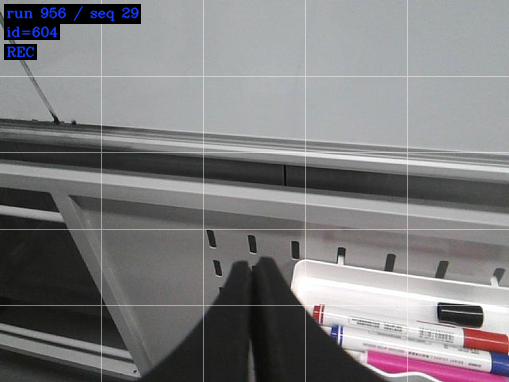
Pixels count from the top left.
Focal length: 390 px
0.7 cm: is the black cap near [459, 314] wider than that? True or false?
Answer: true
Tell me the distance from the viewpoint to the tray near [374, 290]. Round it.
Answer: 35 cm
